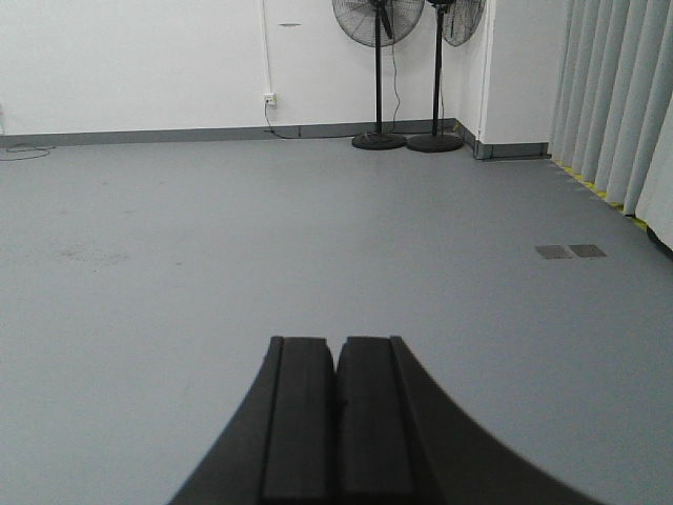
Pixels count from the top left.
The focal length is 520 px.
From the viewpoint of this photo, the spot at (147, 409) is 1.42 m away.
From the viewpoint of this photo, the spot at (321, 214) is 2.61 m away.
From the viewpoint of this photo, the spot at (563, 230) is 2.34 m away.
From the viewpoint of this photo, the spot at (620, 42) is 2.37 m away.
